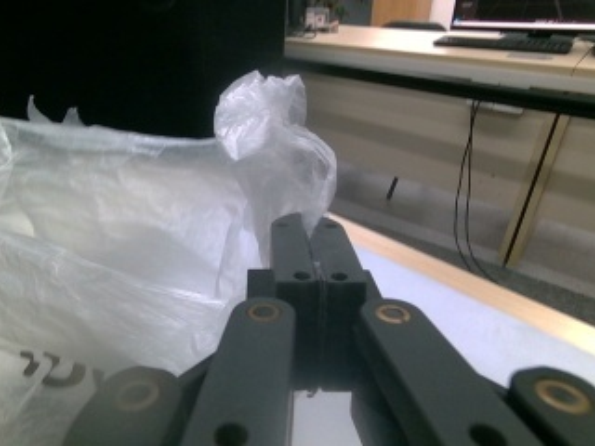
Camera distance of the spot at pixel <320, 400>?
361mm
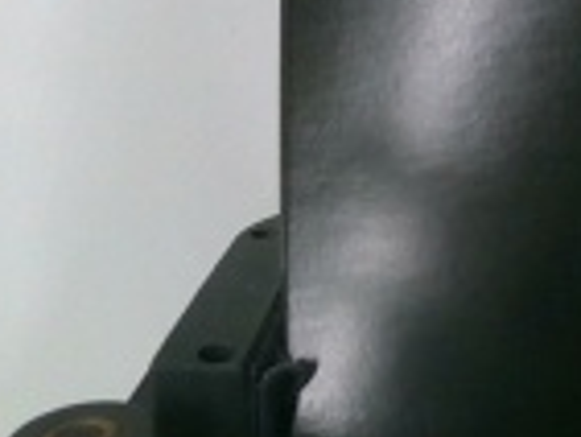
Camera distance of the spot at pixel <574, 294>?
75mm
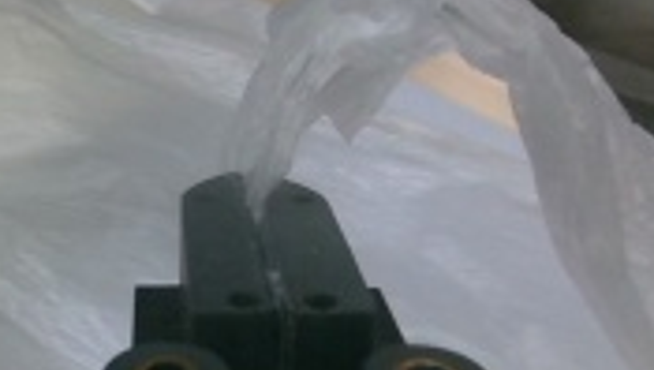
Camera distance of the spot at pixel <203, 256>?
93mm
